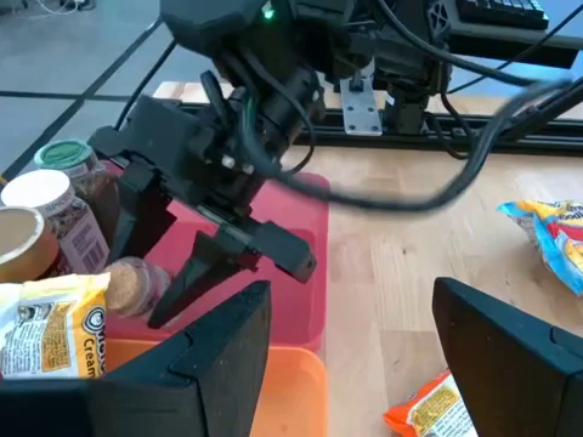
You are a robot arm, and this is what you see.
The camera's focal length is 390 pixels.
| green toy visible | no |
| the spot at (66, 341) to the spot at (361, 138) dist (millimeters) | 415 |
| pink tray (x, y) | (303, 306) |
